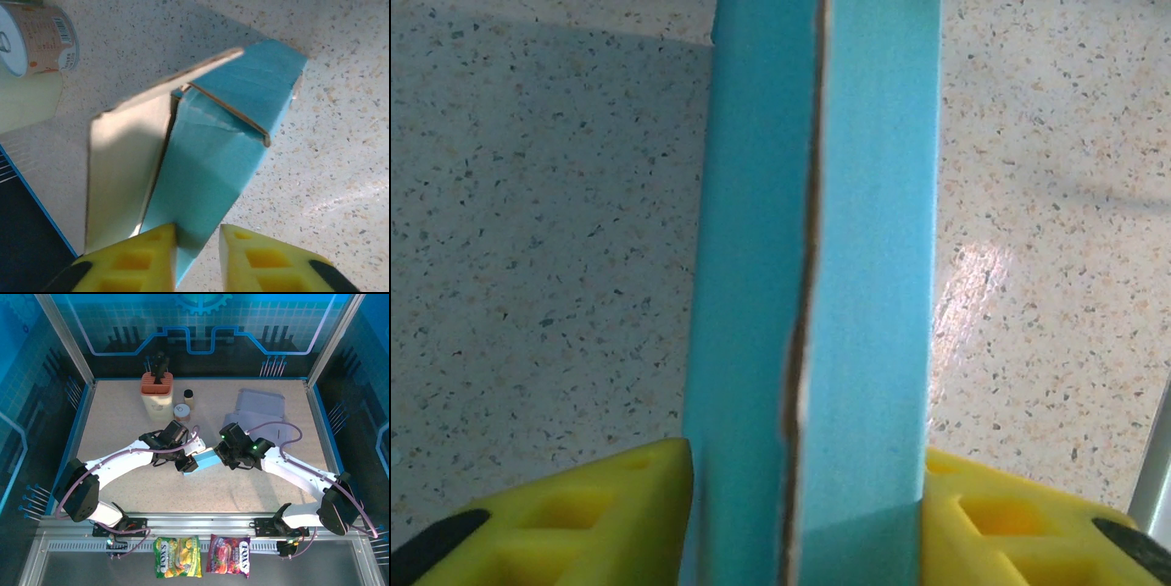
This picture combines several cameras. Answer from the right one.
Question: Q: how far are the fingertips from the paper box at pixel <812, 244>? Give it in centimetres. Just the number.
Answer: 4.8

